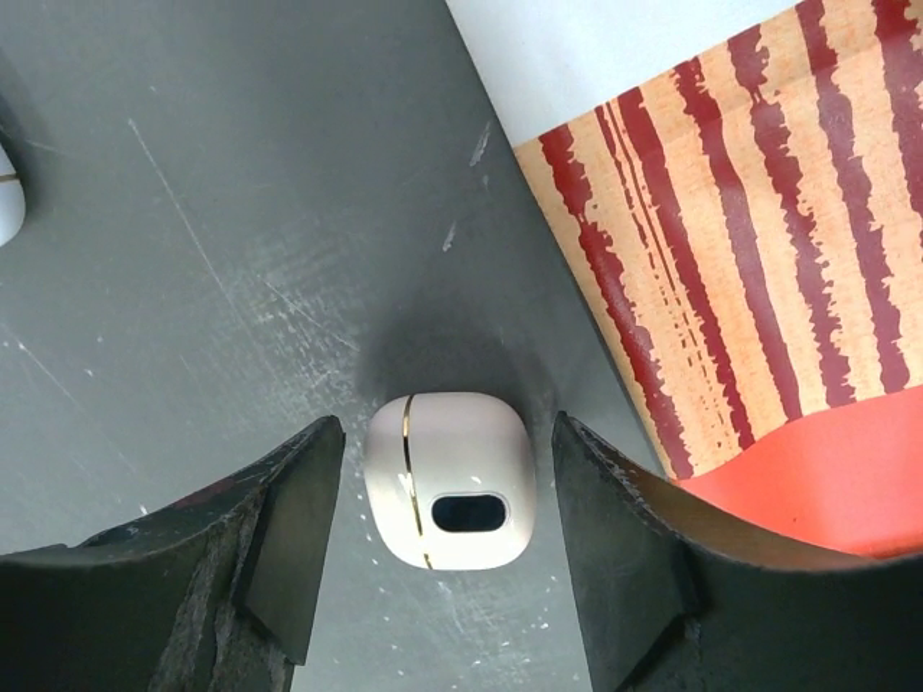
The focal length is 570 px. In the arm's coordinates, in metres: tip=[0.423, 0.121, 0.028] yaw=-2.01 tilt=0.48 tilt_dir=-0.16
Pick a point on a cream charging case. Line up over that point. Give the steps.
Cream charging case: pixel (450, 469)
Going straight down, the gripper lands at: (447, 427)
Gap right in the picture: about 0.003 m
Gap up in the picture: about -0.004 m
Picture right, in the arm's axes = (cos(yaw), sin(yaw)) = (cos(-2.01), sin(-2.01)) = (-0.425, -0.905)
Picture up, in the arm's axes = (-sin(yaw), cos(yaw)) = (0.905, -0.425)
Move = gap right * picture right + gap up * picture up = 0.003 * (-0.425, -0.905) + (-0.004) * (0.905, -0.425) = (-0.005, -0.001) m
Target = tip + move = (0.423, 0.121) + (-0.005, -0.001) = (0.418, 0.120) m
Length of the move = sqrt((-0.005)^2 + (-0.001)^2) = 0.005 m
Lined up to begin with (within 0.02 m)? 0.005 < 0.02, so yes
